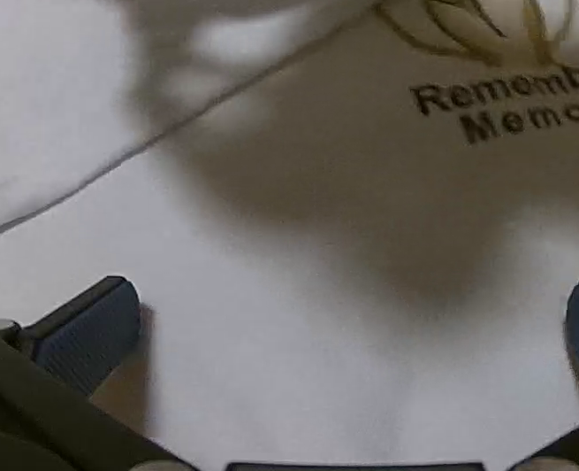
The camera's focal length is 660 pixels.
Operator: From where the camera stands, is the surface at column 468, row 195 or the surface at column 118, row 3 closer?
Robot: the surface at column 468, row 195
Operator: What depth does the camera see the surface at column 537, row 191 at?
Robot: around 17.6 cm
Operator: Tell me the distance from the viewpoint to the surface at column 397, row 142.
Robot: around 18.6 cm
Operator: Judging from the image, how far is the surface at column 468, row 195 from the surface at column 537, row 191?
Robot: around 2.1 cm
Operator: Roughly how far is the surface at column 277, row 228 from the surface at column 397, row 142 in the actual scene?
Robot: around 4.4 cm
